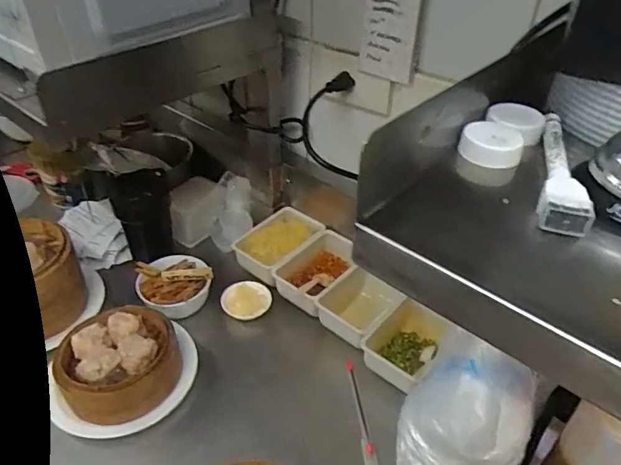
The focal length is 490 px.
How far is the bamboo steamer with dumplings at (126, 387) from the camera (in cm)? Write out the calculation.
Edge pixels: (51, 365), (183, 365)
Real size ≈ 16.6 cm
Apparent size = 183 - 51 = 132 px
Depth = focal length · real size / apparent size = 490 · 16.6 / 132 = 61.6 cm
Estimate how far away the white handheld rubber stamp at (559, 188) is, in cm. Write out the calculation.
Edge pixels: (557, 114), (546, 231)
Real size ≈ 7.4 cm
Apparent size = √((557 - 546)² + (231 - 114)²) = 118 px
Depth = focal length · real size / apparent size = 490 · 7.4 / 118 = 30.7 cm
